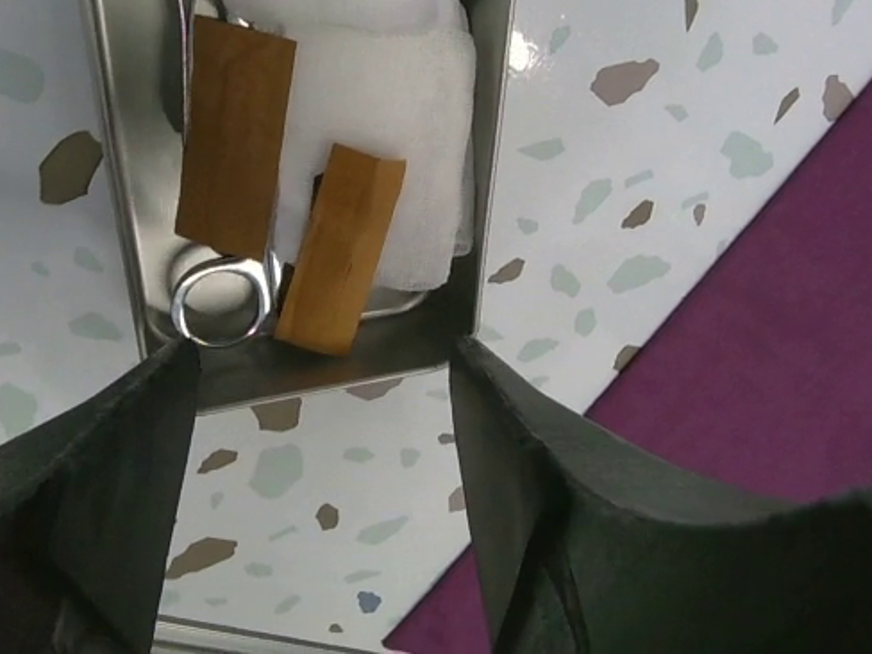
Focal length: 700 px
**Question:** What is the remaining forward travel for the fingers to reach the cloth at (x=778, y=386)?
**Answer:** about 6.4cm

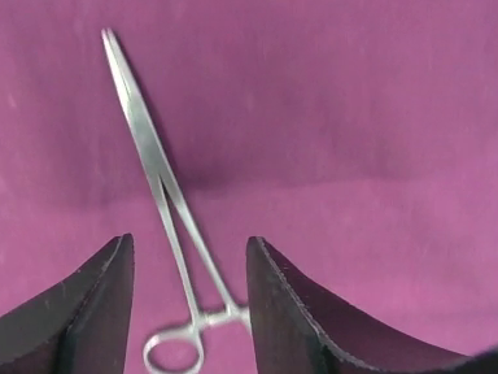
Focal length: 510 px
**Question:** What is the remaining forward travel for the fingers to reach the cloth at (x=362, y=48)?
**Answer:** about 4.1cm

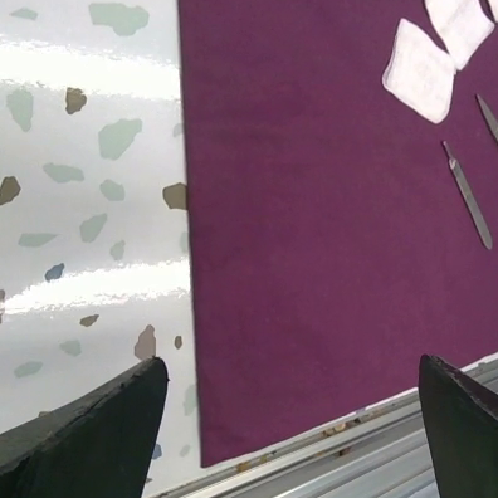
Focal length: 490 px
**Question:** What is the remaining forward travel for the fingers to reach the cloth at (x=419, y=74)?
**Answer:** about 25.0cm

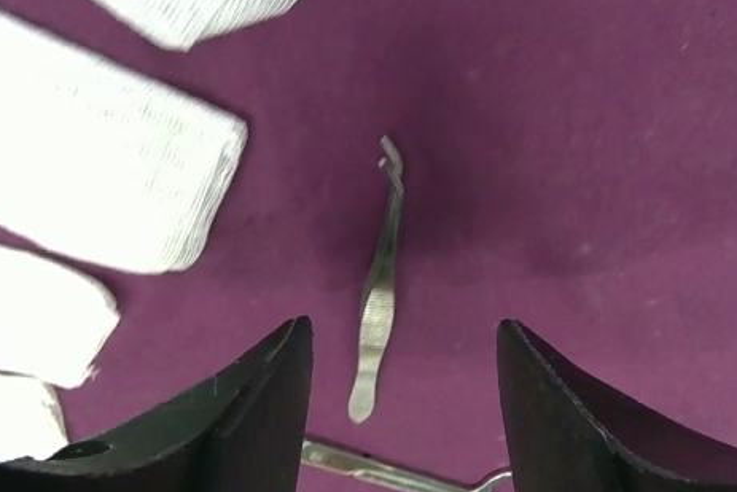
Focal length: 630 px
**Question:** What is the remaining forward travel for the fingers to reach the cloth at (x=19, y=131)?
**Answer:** about 2.0cm

